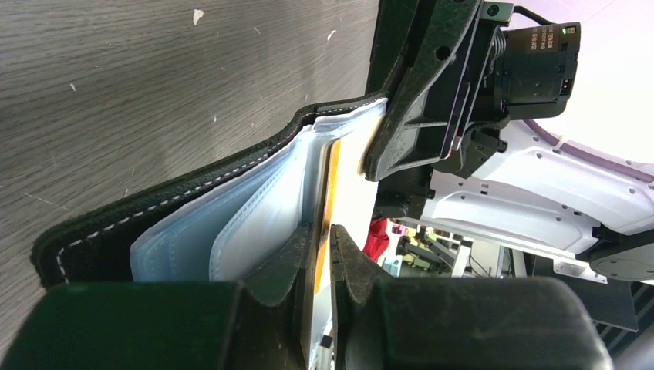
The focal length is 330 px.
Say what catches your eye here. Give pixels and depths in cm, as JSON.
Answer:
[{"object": "orange credit card", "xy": [332, 173], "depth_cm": 13.6}]

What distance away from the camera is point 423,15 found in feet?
0.610

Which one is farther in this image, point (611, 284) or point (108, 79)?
point (611, 284)

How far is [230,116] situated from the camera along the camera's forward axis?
23.9 cm

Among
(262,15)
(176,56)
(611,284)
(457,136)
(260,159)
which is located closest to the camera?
(260,159)

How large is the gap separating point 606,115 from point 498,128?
0.462 m

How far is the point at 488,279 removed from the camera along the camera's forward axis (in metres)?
0.035

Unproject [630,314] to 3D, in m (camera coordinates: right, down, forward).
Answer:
(0.713, 0.298, 0.775)

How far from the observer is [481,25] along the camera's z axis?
0.649 feet

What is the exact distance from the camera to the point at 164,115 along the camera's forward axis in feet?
0.593

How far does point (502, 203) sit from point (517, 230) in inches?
1.64

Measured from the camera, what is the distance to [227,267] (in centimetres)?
9.3

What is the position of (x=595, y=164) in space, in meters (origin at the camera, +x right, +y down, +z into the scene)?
(0.259, -0.022, 0.318)

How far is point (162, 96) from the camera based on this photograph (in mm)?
176

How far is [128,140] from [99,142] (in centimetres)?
1.5

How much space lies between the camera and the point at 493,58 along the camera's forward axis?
248 millimetres

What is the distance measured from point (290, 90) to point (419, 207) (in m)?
0.227

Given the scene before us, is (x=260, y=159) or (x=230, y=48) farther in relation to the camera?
(x=230, y=48)
